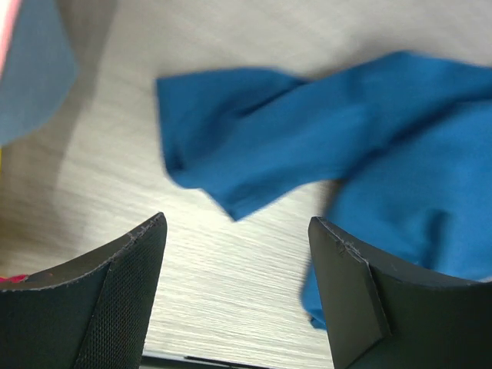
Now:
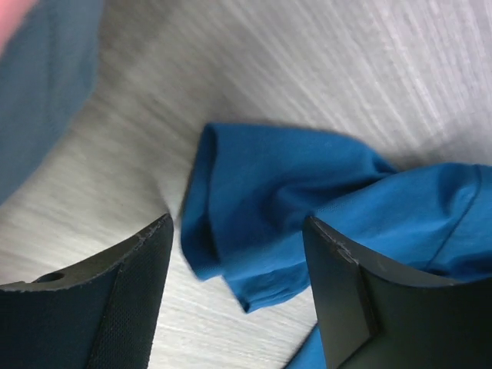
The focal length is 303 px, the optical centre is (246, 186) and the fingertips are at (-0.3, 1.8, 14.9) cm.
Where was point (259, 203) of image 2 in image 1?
[209, 125]
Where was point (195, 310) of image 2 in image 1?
[184, 222]
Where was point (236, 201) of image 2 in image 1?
[192, 127]
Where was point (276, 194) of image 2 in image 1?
[219, 120]
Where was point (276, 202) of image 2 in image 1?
[220, 124]
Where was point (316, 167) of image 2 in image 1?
[242, 91]
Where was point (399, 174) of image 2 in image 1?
[308, 84]
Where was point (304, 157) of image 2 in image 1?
[232, 86]
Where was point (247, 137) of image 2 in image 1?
[188, 81]
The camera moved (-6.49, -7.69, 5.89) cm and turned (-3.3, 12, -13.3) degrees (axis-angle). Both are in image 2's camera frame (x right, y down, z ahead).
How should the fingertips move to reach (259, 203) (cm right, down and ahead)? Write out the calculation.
Match in image 1: (209, 125)
Lens distortion: small
Without the rotation = (209, 125) rotated by (3.3, -12, 13.3) degrees = (160, 89)
Disparity in y = 89 − 203 = -114 px
Pixels from centre = 89 − 186 = -97 px
Depth = (focal length × move down − pixels from centre × move ahead) / disparity = (303 × (-7.69) − (-97) × 5.89) / (-114) = (-2330.07 − (-571.33)) / (-114) = -1758.74 / (-114) = 15.4 cm
Right of the camera = (x − centre x) × depth / focal length = (259 − 246) × 15.4 / 303 = 0.7 cm
Down from the camera = (y − centre y) × depth / focal length = (203 − 186) × 15.4 / 303 = 0.9 cm
Offset = (right, down, depth) − fingertips = (0.7, 0.9, 15.4) − (-0.3, 1.8, 14.9) = (1.0, -0.9, 0.5) cm
If I closed now, would that point be between the fingertips? maybe
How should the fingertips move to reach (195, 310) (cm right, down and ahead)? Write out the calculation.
Match in image 1: (184, 222)
Lens distortion: small
Without the rotation = (184, 222) rotated by (3.3, -12, 13.3) degrees = (110, 183)
Disparity in y = 183 − 310 = -127 px
Pixels from centre = 183 − 186 = -3 px
Depth = (focal length × move down − pixels from centre × move ahead) / disparity = (303 × (-7.69) − (-3) × 5.89) / (-127) = (-2330.07 − (-17.67)) / (-127) = -2312.4 / (-127) = 18.2 cm
Right of the camera = (x − centre x) × depth / focal length = (195 − 246) × 18.2 / 303 = -3.1 cm
Down from the camera = (y − centre y) × depth / focal length = (310 − 186) × 18.2 / 303 = 7.4 cm
Offset = (right, down, depth) − fingertips = (-3.1, 7.4, 18.2) − (-0.3, 1.8, 14.9) = (-2.8, 5.6, 3.3) cm
If I closed now, would that point be between the fingertips? no
